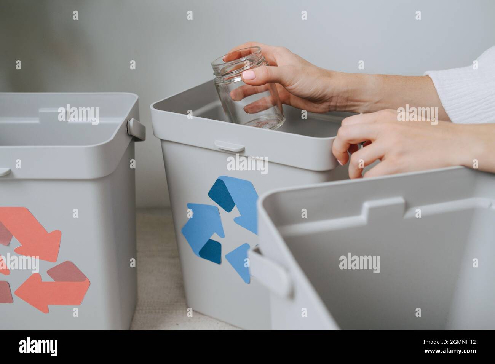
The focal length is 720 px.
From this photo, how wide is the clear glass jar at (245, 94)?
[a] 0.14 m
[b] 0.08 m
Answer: [b] 0.08 m
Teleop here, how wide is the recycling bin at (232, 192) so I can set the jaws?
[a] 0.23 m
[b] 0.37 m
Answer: [a] 0.23 m
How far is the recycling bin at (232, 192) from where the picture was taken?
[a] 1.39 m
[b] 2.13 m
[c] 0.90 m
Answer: [c] 0.90 m
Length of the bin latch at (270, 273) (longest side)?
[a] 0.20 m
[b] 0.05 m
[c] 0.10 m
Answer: [b] 0.05 m
